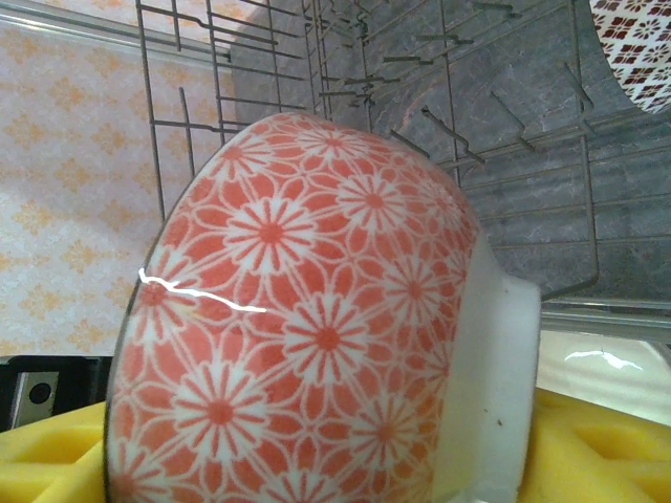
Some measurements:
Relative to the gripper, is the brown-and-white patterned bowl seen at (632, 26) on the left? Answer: No.
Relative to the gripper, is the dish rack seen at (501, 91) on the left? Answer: No.
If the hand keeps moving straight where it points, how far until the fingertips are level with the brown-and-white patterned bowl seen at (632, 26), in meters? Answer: 0.133 meters or so.
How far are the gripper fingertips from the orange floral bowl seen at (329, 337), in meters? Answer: Distance is 0.039 meters.
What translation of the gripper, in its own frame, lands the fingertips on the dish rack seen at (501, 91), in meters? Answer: Go 0.146 meters right, 0.039 meters up and 0.324 meters forward.
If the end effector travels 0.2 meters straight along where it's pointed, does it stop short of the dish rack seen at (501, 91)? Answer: Yes.
